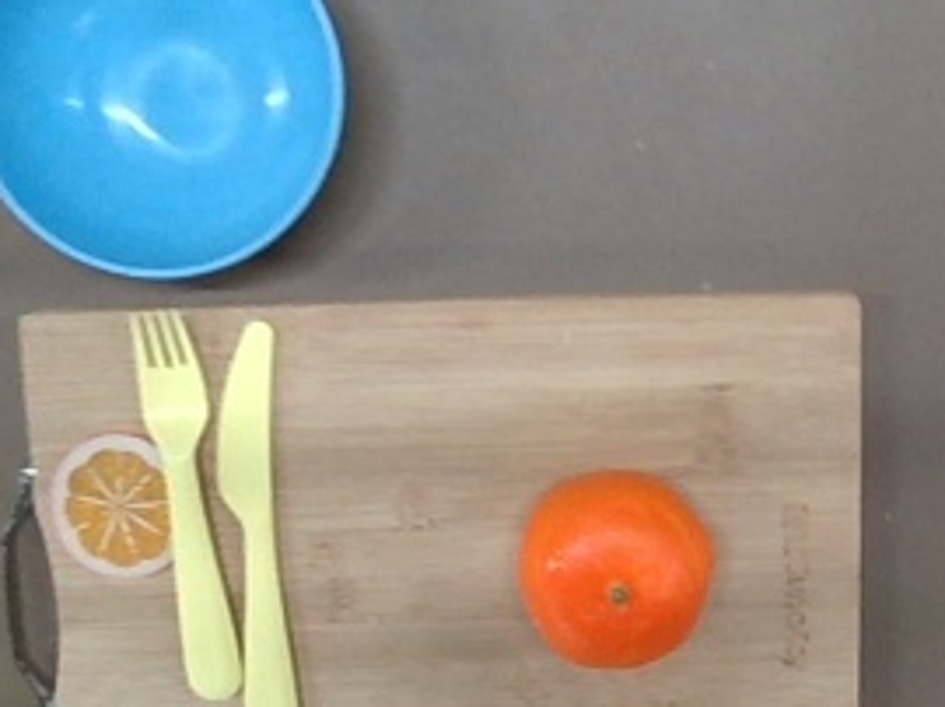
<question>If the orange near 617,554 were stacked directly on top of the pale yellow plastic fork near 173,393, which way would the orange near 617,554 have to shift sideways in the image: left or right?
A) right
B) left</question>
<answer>B</answer>
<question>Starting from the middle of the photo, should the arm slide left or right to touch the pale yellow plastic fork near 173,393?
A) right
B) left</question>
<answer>B</answer>
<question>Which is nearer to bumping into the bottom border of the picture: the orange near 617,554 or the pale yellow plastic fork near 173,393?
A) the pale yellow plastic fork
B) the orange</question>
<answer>B</answer>
